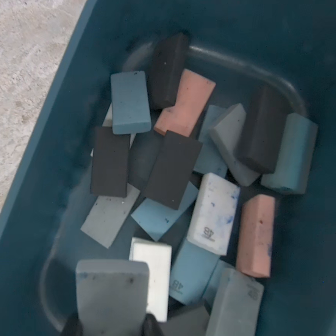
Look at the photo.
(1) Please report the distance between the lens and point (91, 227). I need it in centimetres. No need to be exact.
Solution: 17 cm
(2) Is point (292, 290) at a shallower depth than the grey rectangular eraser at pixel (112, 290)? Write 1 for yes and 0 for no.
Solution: 0
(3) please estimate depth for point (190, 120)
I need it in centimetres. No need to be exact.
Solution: 19 cm
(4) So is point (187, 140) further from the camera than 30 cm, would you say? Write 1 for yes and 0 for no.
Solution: 0
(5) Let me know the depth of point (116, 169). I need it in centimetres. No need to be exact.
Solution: 17 cm
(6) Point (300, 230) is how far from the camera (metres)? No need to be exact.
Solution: 0.17 m
